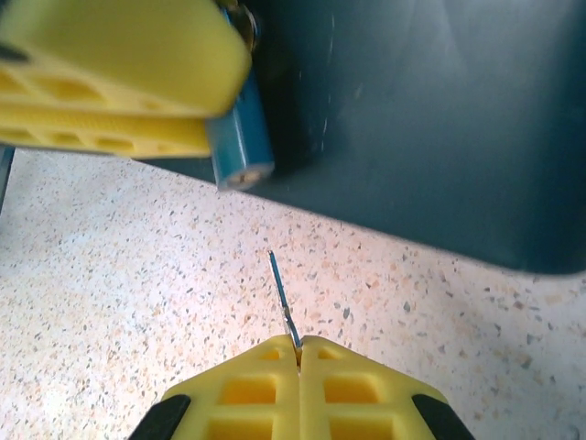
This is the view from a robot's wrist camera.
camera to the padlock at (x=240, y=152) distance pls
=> about 7.5 cm
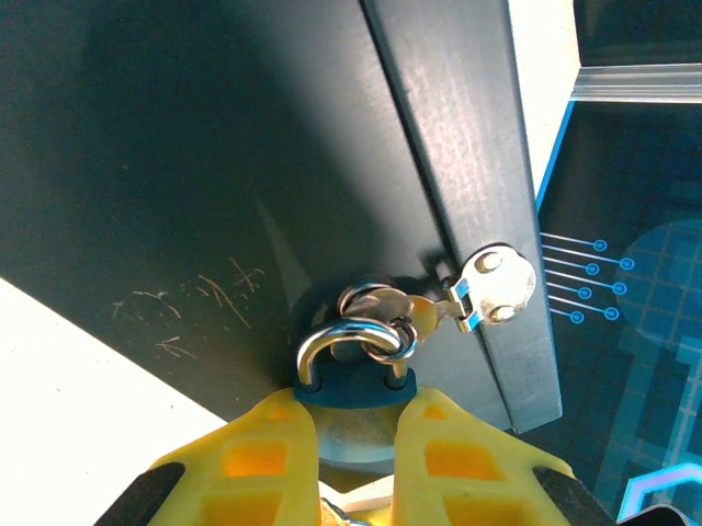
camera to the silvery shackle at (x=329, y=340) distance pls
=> about 7.5 cm
